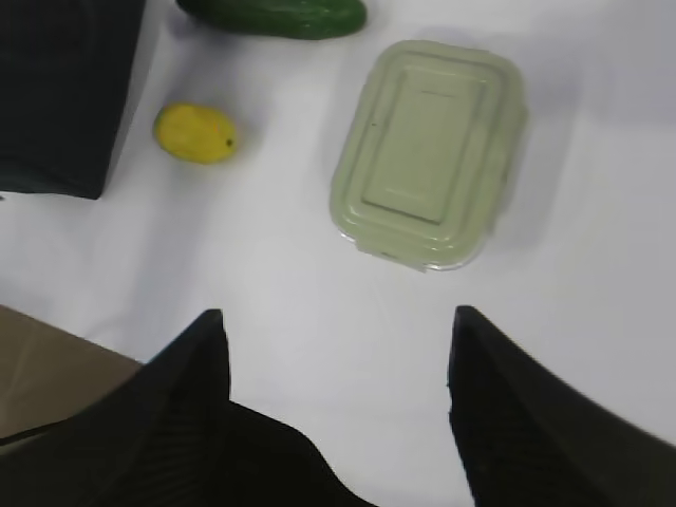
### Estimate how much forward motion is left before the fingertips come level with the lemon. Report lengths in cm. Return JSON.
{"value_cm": 29.6}

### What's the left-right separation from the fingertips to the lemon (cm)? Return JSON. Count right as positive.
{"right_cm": -10.1}

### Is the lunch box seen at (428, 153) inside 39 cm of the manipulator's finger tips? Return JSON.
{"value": true}

